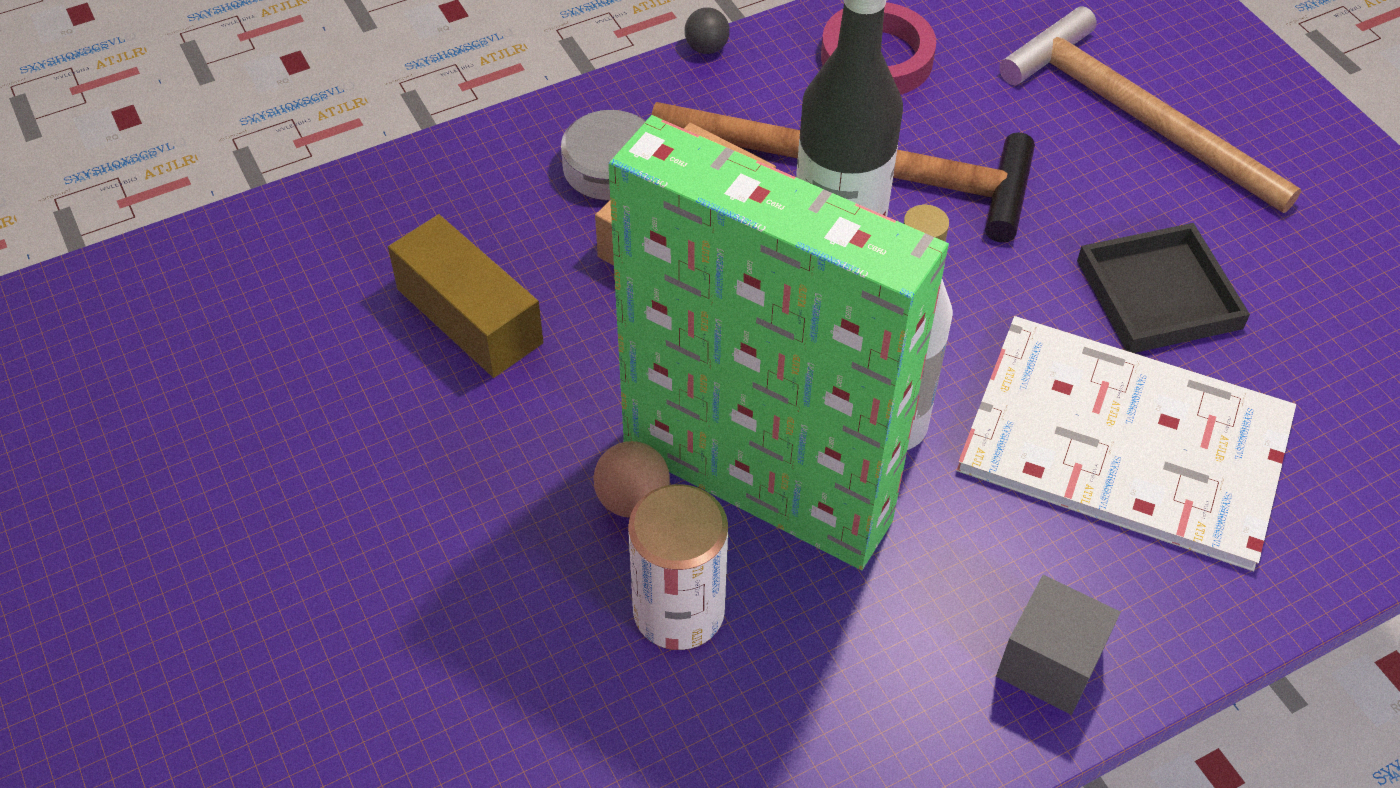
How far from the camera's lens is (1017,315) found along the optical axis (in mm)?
1302

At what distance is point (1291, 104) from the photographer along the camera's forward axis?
145.5 cm

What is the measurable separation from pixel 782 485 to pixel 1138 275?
15.85 inches

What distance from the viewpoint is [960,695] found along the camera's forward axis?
3.602 feet

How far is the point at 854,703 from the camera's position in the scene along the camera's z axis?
43.06 inches

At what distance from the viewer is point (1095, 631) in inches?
41.89

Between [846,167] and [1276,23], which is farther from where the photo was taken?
[1276,23]

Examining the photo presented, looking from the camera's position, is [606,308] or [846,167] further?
[606,308]

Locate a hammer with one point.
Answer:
(908, 164)

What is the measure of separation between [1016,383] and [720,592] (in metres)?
0.322

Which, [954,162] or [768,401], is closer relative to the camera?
[768,401]

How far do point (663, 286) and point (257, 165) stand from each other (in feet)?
4.910

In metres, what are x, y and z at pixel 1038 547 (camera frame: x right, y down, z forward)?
(0.252, 0.114, 1.170)

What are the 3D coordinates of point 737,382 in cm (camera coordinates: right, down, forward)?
(2.5, -0.8, 106.6)

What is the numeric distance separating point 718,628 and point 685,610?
0.062m

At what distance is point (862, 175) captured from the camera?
46.95 inches

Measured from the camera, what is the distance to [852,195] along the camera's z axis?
3.966 feet

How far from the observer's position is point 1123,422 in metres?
1.223
